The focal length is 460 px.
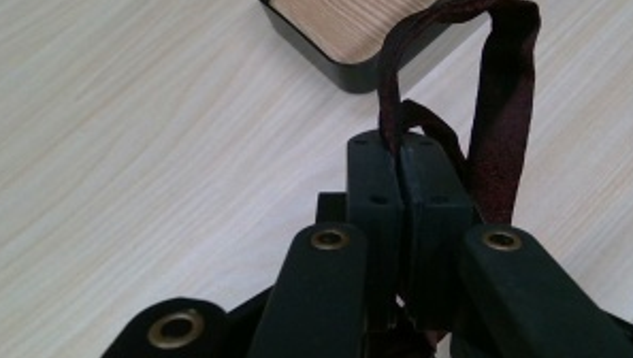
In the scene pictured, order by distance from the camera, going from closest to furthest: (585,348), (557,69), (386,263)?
(585,348)
(386,263)
(557,69)

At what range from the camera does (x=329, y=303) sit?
6.2 centimetres

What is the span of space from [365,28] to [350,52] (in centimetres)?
1.8

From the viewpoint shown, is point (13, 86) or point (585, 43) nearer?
point (585, 43)

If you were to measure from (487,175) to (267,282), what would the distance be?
0.143 metres

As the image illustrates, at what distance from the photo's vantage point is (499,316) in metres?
0.061

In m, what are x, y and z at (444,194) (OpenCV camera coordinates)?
(0.024, 0.003, 0.084)

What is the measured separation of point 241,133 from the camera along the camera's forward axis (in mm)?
276

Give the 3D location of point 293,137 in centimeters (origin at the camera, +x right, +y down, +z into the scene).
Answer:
(-1.3, -2.4, 26.7)

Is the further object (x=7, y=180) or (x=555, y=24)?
(x=7, y=180)

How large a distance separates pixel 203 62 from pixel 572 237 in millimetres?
238

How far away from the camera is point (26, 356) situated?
0.258 metres

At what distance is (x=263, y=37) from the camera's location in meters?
0.299

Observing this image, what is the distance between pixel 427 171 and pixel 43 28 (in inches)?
13.92

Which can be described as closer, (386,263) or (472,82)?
(386,263)

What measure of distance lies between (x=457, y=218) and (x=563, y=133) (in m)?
0.185

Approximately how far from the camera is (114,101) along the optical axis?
309 mm

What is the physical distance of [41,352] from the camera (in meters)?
0.256

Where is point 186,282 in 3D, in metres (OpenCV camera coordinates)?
(-0.068, 0.054, 0.251)

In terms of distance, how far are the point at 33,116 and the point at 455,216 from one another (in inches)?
12.70

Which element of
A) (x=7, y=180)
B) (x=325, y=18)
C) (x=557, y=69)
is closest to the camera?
(x=557, y=69)

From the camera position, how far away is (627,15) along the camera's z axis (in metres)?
0.244

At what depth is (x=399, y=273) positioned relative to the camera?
8.9cm
